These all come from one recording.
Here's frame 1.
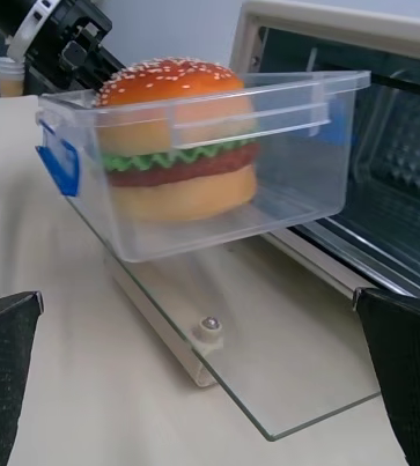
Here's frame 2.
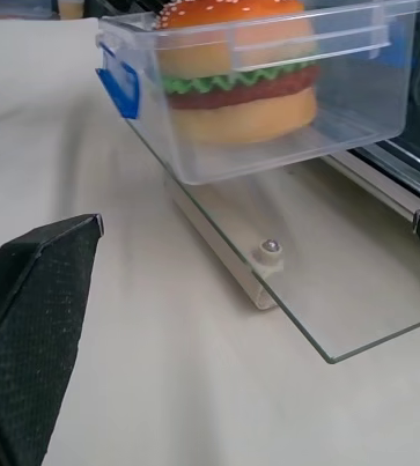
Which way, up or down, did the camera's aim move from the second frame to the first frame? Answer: Up
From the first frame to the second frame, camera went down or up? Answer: Down
